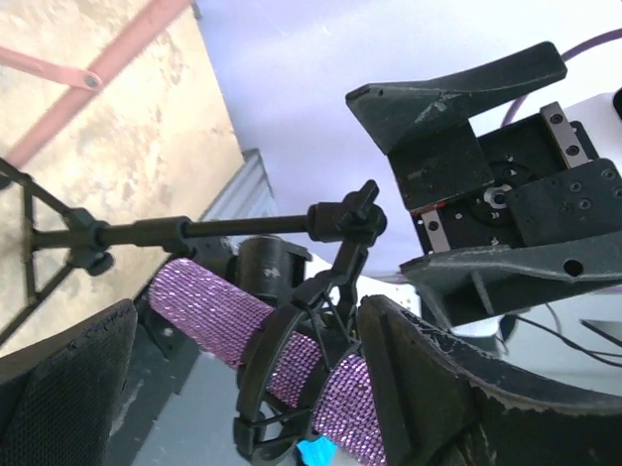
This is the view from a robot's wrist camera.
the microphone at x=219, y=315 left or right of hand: left
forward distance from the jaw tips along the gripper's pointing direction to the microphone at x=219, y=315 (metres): 0.039
